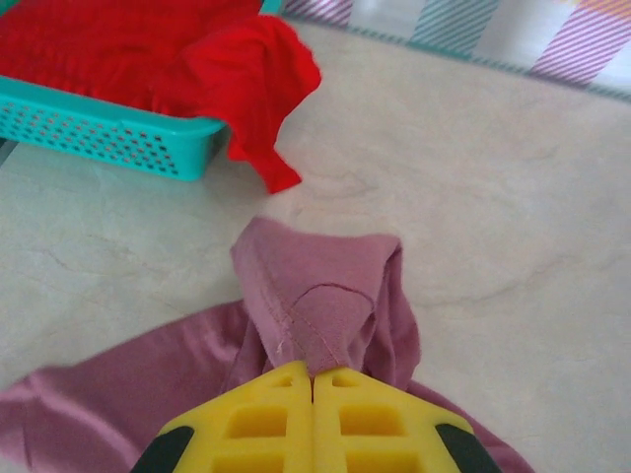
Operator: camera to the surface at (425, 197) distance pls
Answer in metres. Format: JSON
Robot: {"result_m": 0.376}
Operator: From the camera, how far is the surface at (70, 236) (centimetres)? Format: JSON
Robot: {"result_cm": 30.2}
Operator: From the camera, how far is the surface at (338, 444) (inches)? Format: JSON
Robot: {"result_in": 2.3}
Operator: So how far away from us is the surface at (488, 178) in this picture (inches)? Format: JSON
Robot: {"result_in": 15.8}
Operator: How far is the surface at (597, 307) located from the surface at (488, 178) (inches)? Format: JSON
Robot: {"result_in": 6.1}
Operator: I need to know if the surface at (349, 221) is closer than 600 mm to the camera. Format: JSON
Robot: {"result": true}
